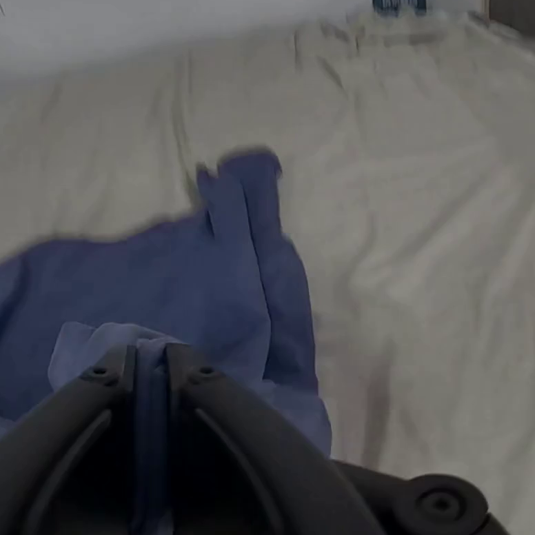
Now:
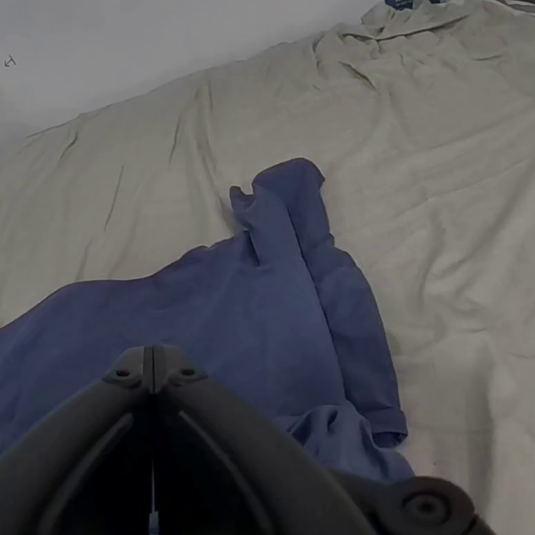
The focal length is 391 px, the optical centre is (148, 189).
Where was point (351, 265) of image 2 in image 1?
[292, 250]
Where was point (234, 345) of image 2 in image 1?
[185, 305]
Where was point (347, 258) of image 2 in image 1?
[289, 244]
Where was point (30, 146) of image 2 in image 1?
[11, 95]
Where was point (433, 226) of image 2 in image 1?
[369, 227]
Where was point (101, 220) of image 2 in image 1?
[76, 180]
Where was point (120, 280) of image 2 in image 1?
[92, 238]
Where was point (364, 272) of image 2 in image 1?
[302, 258]
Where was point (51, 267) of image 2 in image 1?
[28, 219]
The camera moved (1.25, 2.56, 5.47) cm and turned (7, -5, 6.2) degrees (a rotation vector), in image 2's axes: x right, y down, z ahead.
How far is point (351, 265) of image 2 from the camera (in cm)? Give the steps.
In image 1: (292, 250)
Lens distortion: too large to triangulate
Depth by eye ~ 32.1 cm
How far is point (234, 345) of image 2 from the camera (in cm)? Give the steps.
In image 1: (185, 305)
Lens distortion: too large to triangulate
Depth by eye ~ 31.8 cm
